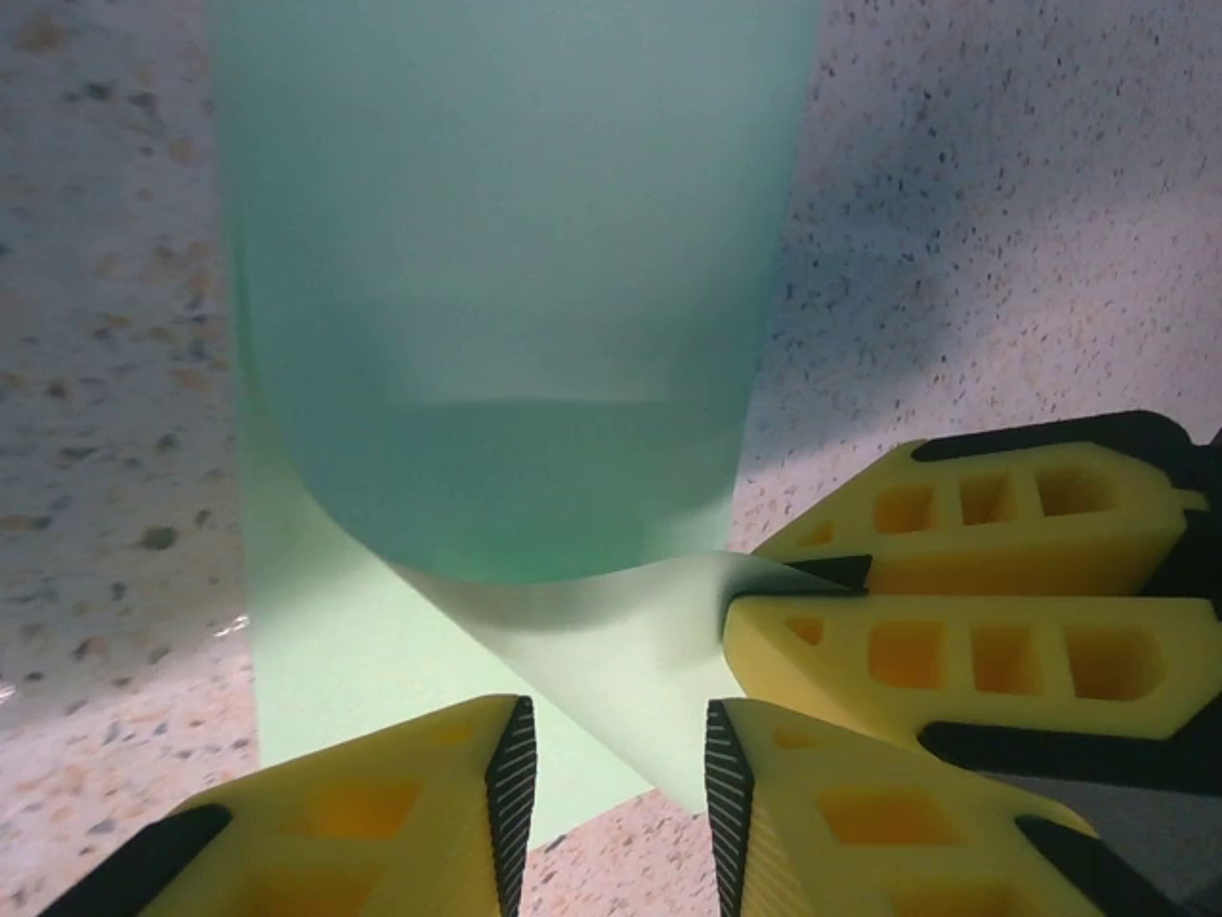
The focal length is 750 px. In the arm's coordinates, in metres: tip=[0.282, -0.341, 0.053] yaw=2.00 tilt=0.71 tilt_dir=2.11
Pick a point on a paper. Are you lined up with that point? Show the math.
Paper: pixel (518, 344)
Where the gripper would land, going straight down: (494, 620)
Gap right in the image ≈ 0.013 m
Gap up in the image ≈ 0.039 m
Image right, in the arm's axes = (cos(yaw), sin(yaw)) = (cos(2.00), sin(2.00)) = (-0.416, 0.909)
Image up, in the arm's axes = (-sin(yaw), cos(yaw)) = (-0.909, -0.416)
Move = gap right × image right + gap up × image up = 0.013 × (-0.416, 0.909) + 0.039 × (-0.909, -0.416) = (-0.041, -0.004) m
Target = tip + move = (0.282, -0.341) + (-0.041, -0.004) = (0.241, -0.345) m
Length of the move = √((-0.041)² + (-0.004)²) = 0.041 m
Lined up (within 0.02 m)? 0.041 ≥ 0.02, so no
